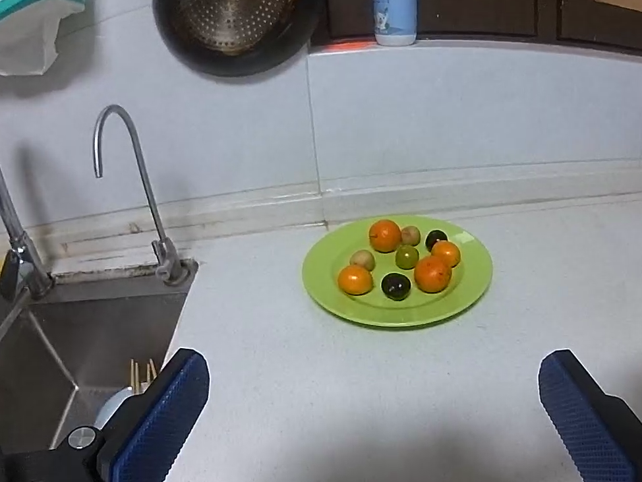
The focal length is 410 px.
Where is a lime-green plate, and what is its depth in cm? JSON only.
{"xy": [372, 309], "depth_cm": 41.1}
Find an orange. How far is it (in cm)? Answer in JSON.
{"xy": [383, 235], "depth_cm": 49.5}
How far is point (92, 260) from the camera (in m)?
0.547
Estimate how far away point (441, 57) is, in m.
0.510
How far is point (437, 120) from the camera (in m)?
0.557
